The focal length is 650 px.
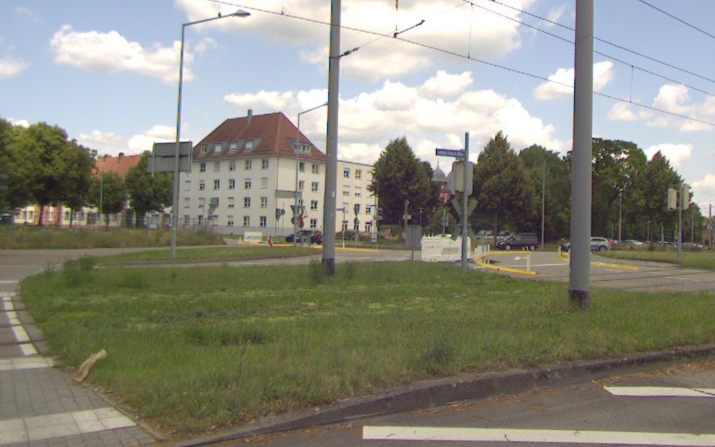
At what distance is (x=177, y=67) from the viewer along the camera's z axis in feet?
91.1

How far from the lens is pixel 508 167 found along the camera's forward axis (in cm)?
6855

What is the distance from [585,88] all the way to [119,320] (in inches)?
303

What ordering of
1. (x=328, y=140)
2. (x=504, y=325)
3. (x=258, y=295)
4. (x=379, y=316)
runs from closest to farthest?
(x=504, y=325) < (x=379, y=316) < (x=258, y=295) < (x=328, y=140)

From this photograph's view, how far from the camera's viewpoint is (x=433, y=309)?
10.2 meters

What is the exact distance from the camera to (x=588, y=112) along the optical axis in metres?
10.2

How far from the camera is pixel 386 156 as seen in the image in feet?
243

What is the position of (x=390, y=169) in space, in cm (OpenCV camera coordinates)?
(372, -581, 7260)

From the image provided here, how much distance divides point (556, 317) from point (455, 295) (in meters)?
4.41

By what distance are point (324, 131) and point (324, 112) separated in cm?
48

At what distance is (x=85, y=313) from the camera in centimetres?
978

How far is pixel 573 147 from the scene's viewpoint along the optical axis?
33.5 ft

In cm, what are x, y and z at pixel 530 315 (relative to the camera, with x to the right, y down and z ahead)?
(225, 115, 842)

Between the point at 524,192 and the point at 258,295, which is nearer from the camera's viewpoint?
the point at 258,295

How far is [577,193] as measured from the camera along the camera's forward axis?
10210mm

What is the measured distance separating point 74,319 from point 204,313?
176 cm

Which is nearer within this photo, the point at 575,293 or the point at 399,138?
the point at 575,293

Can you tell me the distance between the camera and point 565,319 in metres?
7.97

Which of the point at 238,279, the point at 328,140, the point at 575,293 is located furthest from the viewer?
the point at 328,140

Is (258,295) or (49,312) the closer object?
(49,312)

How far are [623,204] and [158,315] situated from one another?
73785 millimetres

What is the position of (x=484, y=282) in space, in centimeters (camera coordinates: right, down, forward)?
(294, 130, 1493)

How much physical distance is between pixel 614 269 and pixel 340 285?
11.2 m
